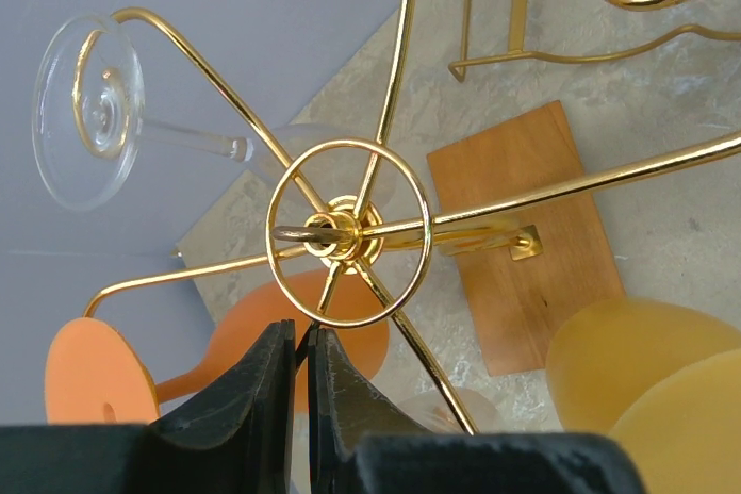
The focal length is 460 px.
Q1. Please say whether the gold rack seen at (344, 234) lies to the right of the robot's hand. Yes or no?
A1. Yes

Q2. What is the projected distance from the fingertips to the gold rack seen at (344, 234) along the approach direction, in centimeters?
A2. 1.7 cm

